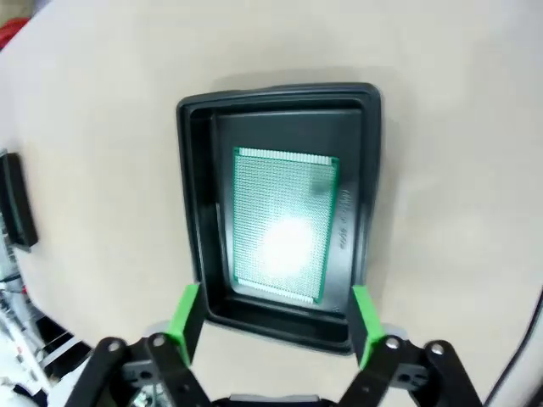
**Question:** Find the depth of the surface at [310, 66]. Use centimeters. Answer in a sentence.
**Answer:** From where the picture was taken, the surface at [310, 66] is about 18.8 centimeters away.

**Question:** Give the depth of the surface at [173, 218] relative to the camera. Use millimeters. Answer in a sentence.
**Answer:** The depth of the surface at [173, 218] is 276 millimeters.

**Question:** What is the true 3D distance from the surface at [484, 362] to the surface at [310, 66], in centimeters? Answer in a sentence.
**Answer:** The segment joining the surface at [484, 362] and the surface at [310, 66] has a length of 28.2 centimeters.

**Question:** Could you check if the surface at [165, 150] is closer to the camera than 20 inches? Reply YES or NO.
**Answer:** YES

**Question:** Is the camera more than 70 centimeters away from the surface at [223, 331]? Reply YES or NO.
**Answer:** NO

